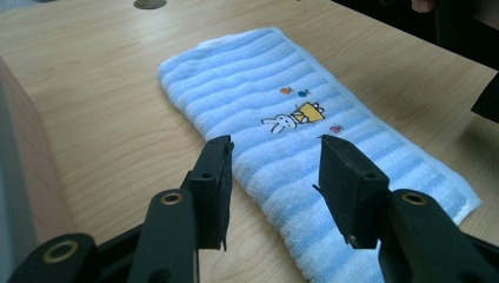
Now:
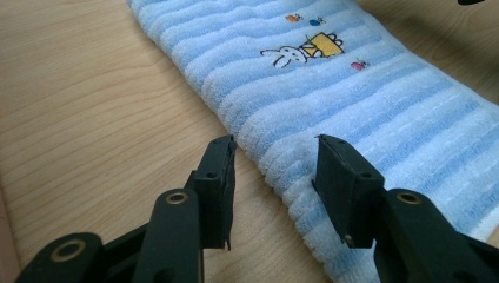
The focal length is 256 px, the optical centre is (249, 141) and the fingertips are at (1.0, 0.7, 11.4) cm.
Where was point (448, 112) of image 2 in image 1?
[400, 166]
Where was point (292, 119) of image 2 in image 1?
[285, 174]
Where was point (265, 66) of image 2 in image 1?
[265, 133]
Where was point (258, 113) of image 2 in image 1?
[261, 171]
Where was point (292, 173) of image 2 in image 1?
[285, 215]
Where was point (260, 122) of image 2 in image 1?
[263, 177]
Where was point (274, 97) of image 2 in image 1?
[272, 157]
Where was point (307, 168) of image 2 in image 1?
[297, 210]
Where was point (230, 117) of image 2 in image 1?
[240, 173]
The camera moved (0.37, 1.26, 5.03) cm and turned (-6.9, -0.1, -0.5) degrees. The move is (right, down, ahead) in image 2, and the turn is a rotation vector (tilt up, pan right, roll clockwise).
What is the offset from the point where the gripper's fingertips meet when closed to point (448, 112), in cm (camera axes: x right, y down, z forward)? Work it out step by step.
In image 1: (400, 166)
Lens distortion: small
Corrected for the turn = (400, 166) rotated by (6.9, 0.1, 0.5) degrees = (400, 136)
Parallax in x = 400 − 448 = -48 px
Pixels from centre = 400 − 249 = 151 px
Depth = (focal length × move right − pixels from centre × move ahead) / parallax = (256 × 0.37 − 151 × 5.03) / (-48) = (94.72 − 759.53) / (-48) = -664.81 / (-48) = 13.9 cm
Right of the camera = (x − centre x) × depth / focal length = (448 − 249) × 13.9 / 256 = 10.8 cm
Down from the camera = (y − centre y) × depth / focal length = (112 − 141) × 13.9 / 256 = -1.6 cm
From the fingertips = (right, down, depth) − fingertips = (10.8, -1.6, 13.9) − (1.0, 0.7, 11.4) = (9.8, -2.3, 2.5) cm
Would closing now pinch that exact spot? no
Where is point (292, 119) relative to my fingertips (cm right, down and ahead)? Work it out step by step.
In image 1: (285, 174)
Lens distortion: small
Corrected for the turn = (285, 174) rotated by (6.9, 0.1, 0.5) degrees = (285, 143)
Parallax in y = 143 − 119 = 24 px
Pixels from centre = 143 − 141 = 2 px
Depth = (focal length × move down − pixels from centre × move ahead) / parallax = (256 × 1.26 − 2 × 5.03) / 24 = (322.56 − 10.06) / 24 = 312.5 / 24 = 13.0 cm
Right of the camera = (x − centre x) × depth / focal length = (292 − 249) × 13.0 / 256 = 2.2 cm
Down from the camera = (y − centre y) × depth / focal length = (119 − 141) × 13.0 / 256 = -1.1 cm
From the fingertips = (right, down, depth) − fingertips = (2.2, -1.1, 13.0) − (1.0, 0.7, 11.4) = (1.2, -1.8, 1.6) cm
Would closing now pinch that exact spot? no
